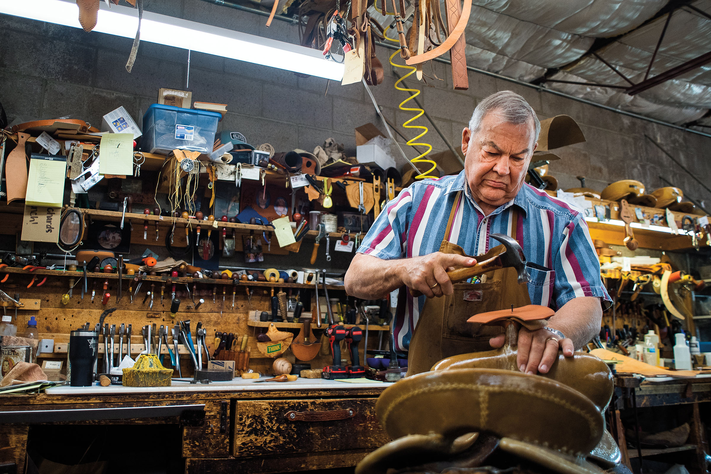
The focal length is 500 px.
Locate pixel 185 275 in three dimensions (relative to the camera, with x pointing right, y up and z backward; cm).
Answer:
(-100, -23, -292)

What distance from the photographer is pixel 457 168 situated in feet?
11.6

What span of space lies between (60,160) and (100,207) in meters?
0.33

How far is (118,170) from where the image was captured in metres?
2.72

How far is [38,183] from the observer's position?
2600 mm

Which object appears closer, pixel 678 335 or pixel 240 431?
pixel 240 431

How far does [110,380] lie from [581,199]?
3556mm

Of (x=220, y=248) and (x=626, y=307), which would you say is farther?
(x=626, y=307)

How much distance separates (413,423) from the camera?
0.56m

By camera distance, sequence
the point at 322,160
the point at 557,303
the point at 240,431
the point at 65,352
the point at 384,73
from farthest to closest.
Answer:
the point at 384,73 → the point at 322,160 → the point at 65,352 → the point at 240,431 → the point at 557,303

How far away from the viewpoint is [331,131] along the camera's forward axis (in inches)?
150

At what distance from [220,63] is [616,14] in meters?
2.78

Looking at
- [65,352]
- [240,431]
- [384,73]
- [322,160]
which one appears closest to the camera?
[240,431]

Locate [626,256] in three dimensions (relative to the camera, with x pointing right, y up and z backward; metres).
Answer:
(2.66, -0.19, -4.86)

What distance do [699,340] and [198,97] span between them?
5266 mm

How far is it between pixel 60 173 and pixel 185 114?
731mm

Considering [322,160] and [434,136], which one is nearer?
[322,160]

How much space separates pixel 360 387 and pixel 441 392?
5.49 feet

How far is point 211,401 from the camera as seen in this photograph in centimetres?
184

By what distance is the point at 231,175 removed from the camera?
298 cm

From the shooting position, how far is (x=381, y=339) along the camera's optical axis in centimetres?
343

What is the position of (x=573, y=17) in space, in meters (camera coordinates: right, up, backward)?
(1.50, 1.51, -3.41)

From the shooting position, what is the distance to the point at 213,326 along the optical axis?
3090mm
